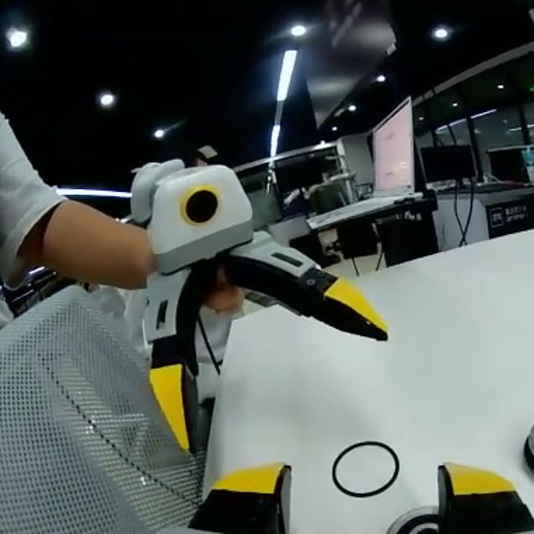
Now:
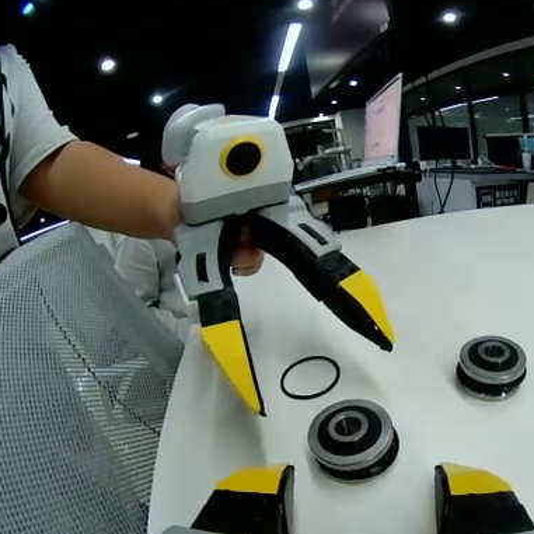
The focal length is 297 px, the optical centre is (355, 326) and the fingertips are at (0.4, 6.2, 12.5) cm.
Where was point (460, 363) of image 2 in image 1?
[529, 444]
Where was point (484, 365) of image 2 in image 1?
out of view
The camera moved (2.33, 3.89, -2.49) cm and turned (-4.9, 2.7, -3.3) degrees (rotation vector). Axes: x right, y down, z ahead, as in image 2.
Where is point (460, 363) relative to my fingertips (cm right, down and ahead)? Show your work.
In image 1: (529, 444)
Lens distortion: too large to triangulate
Depth: about 16.6 cm
Right of the camera: about 6.2 cm
Down from the camera: about 2.2 cm
Offset = (right, down, depth) - fingertips = (6.2, 2.2, 16.6) - (0.4, 6.2, 12.5) = (5.8, -4.0, 4.1) cm
Between the fingers? no
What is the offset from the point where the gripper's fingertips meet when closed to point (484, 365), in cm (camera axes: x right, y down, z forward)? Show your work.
In image 1: out of view, so can't triangulate
Depth: about 15.7 cm
Right of the camera: about 7.3 cm
Down from the camera: about 2.2 cm
Offset = (right, down, depth) - fingertips = (7.3, 2.2, 15.7) - (0.4, 6.2, 12.5) = (6.9, -4.0, 3.2) cm
Between the fingers? no
